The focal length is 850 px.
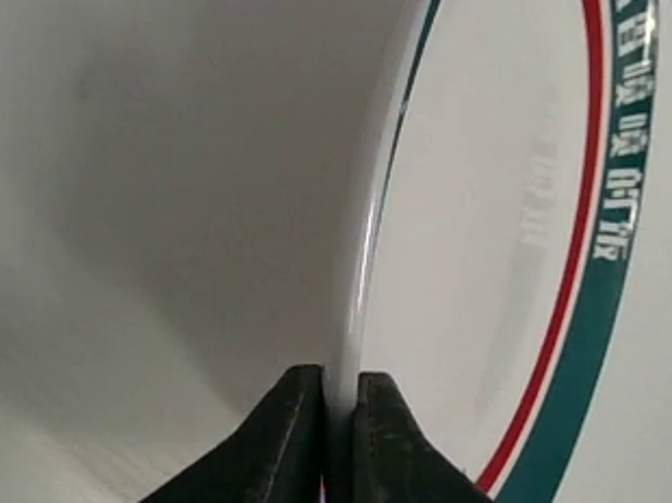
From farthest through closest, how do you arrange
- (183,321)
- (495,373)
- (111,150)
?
(495,373) > (183,321) > (111,150)

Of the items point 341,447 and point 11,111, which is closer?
point 341,447

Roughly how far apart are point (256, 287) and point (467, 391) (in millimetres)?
62

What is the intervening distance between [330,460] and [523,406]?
138mm

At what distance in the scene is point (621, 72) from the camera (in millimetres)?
251

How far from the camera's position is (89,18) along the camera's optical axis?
169mm

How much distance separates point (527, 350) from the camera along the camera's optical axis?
0.821 ft

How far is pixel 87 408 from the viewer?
0.616ft

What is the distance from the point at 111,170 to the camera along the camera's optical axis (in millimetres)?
180

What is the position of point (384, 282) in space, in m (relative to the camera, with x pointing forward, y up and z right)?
(0.171, -0.006, 0.010)

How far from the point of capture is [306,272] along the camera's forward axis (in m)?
0.23

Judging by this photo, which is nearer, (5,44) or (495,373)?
(5,44)

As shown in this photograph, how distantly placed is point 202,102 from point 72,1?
3.7 cm

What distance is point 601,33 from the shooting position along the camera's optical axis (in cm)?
23.4

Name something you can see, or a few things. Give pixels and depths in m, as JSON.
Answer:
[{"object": "plate", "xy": [523, 189], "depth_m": 0.222}]

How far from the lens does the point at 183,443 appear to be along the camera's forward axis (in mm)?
211

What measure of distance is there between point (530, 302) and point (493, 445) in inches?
1.69

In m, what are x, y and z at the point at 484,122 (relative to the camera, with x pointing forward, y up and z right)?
(0.194, 0.029, 0.034)
